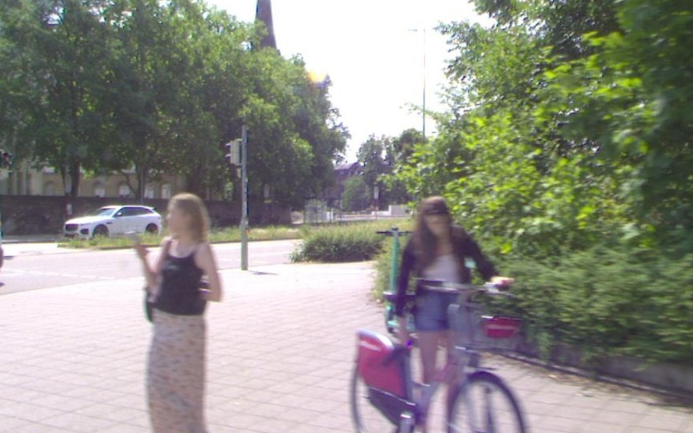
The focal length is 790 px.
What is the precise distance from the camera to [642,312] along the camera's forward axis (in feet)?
20.7

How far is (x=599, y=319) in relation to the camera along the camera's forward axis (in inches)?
259

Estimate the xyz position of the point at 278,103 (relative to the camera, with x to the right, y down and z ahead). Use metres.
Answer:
(-5.41, -8.72, 63.47)

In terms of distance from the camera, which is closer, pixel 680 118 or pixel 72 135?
pixel 680 118

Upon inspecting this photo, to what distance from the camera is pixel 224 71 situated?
54557 mm

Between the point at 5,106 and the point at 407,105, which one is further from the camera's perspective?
the point at 5,106

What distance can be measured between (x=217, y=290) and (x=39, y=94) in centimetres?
4486

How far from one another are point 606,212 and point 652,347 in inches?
140

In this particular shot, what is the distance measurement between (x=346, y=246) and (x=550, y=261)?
14576 mm

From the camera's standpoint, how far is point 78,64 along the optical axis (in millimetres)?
48074

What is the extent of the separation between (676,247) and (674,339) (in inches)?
43.1

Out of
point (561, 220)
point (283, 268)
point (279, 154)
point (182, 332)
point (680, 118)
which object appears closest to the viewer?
point (182, 332)

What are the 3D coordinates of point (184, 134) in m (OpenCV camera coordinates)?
(-10.83, -5.29, 52.89)

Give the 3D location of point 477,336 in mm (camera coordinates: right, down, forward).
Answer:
(697, 614, 4158)

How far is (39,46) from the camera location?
166 ft

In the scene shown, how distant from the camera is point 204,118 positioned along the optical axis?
52786mm

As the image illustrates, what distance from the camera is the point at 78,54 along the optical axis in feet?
161

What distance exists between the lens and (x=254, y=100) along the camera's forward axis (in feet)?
193

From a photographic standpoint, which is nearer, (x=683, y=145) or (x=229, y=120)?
(x=683, y=145)

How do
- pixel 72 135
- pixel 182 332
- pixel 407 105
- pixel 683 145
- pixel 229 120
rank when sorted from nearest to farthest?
pixel 182 332, pixel 683 145, pixel 407 105, pixel 72 135, pixel 229 120

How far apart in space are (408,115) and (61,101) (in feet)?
131

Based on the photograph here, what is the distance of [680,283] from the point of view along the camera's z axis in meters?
5.96

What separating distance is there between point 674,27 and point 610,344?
2.55 m
